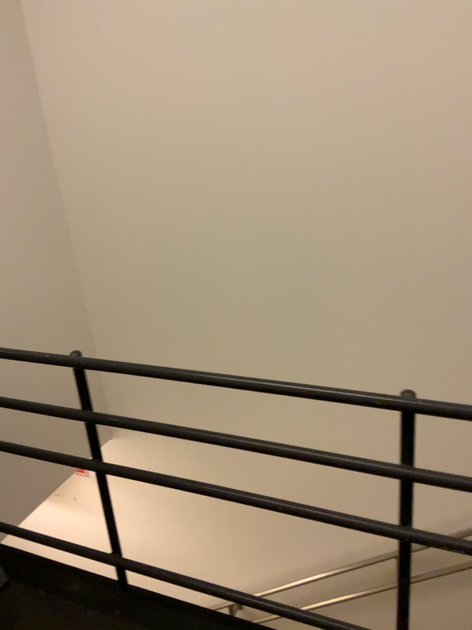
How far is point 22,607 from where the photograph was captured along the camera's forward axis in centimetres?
190

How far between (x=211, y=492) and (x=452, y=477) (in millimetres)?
610

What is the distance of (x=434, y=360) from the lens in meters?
2.47

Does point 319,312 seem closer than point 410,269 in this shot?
No

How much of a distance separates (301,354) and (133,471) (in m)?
1.28

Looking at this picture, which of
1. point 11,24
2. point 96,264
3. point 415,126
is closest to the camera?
point 415,126

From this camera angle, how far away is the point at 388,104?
7.07ft

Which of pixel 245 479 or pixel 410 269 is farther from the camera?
pixel 245 479

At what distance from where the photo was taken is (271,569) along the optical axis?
3372 mm

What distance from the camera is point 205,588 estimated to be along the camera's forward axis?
1947 mm

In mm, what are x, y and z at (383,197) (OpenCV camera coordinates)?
(605, -480, 2298)

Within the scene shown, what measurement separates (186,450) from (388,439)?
1183 millimetres

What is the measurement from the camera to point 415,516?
276 cm

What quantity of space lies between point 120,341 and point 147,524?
1.40 m

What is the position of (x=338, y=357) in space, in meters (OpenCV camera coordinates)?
(0.49, 0.20, 2.66)

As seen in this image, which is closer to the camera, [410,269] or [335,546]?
[410,269]

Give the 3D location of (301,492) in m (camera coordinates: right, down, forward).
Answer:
(0.35, 0.94, 2.99)

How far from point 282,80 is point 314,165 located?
0.37 m

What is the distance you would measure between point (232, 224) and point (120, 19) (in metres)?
1.02

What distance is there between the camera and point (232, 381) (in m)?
1.37

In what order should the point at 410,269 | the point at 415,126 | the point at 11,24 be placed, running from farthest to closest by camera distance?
the point at 11,24 → the point at 410,269 → the point at 415,126

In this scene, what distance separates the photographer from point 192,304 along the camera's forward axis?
290cm

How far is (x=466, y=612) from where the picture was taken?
9.44 feet
